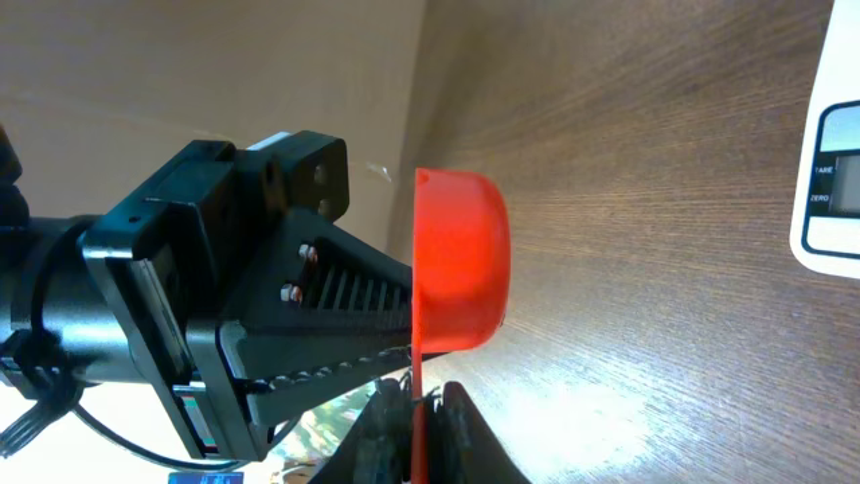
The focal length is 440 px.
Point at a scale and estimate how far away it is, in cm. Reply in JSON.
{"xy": [825, 219], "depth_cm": 16.4}
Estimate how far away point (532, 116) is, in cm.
41.3
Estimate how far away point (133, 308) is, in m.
0.113
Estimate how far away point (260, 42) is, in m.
0.798
